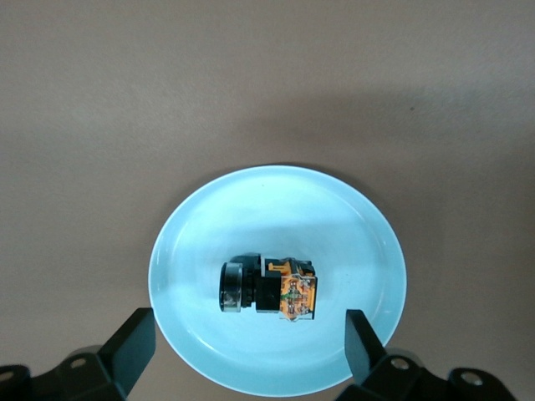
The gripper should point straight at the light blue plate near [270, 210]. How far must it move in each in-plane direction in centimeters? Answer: right 1.0 cm / up 5.1 cm
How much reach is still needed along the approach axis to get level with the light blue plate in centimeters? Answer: 7.2 cm
